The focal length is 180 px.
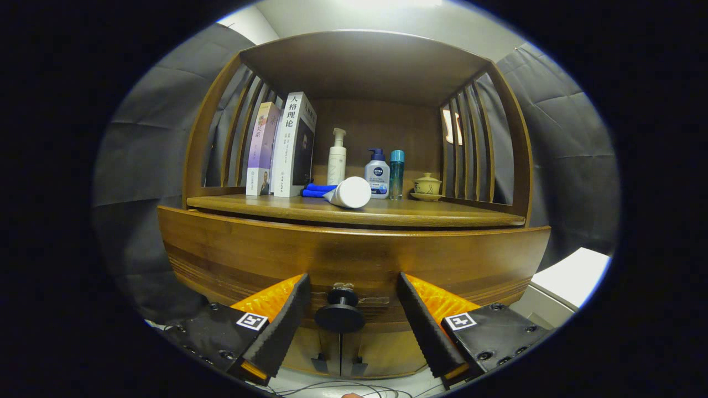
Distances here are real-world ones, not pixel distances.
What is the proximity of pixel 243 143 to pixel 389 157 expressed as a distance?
41.2 cm

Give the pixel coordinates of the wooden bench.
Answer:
(420, 214)

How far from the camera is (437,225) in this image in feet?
0.599

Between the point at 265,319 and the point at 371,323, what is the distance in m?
0.127

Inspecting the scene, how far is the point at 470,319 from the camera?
0.194ft

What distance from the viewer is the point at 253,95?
30.9cm

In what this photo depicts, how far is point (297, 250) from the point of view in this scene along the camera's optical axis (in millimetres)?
142

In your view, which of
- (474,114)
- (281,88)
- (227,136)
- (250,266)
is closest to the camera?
(250,266)

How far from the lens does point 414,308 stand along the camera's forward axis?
9.8 centimetres

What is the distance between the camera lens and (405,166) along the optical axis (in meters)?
0.539

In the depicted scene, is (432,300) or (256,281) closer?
(432,300)

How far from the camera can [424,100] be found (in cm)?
47.3

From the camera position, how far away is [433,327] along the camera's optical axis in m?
0.066

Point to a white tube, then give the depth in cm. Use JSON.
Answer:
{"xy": [348, 193], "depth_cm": 20.4}

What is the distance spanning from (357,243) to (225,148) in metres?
0.350

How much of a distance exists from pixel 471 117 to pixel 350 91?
0.367 metres

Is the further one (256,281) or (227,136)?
(227,136)

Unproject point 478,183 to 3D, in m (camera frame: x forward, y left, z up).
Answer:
(0.341, -0.267, 0.058)

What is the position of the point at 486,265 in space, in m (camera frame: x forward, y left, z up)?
(0.148, -0.136, -0.072)

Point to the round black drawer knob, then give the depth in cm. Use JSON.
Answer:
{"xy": [339, 315], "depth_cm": 10.8}
